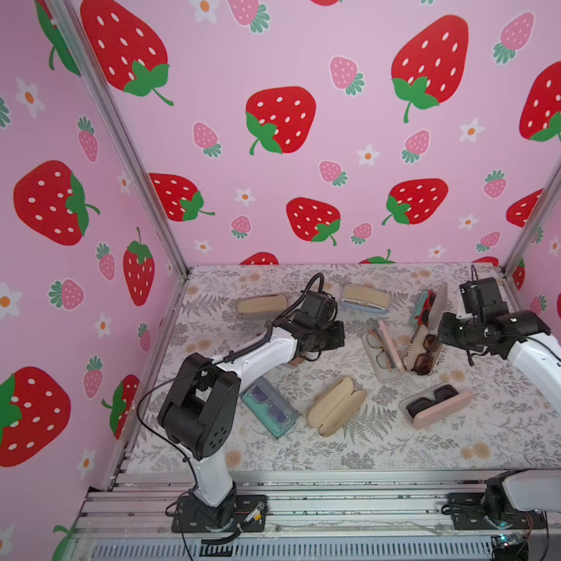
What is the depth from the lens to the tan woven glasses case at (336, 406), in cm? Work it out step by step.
Edge pixels: (323, 393), (349, 419)
Actual span ≈ 9.4 cm
Span in the image = √((349 − 323)² + (419 − 393)²) = 37 px
Focal length ≈ 340 px
Depth = focal length × actual span / span in the image = 340 × 9.4 / 37 = 86.4 cm
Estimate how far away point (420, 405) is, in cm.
90.4
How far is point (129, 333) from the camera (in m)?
0.985
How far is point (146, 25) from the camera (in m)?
0.730
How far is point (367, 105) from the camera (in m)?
0.857
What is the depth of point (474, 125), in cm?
89.4
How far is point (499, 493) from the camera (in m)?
0.665
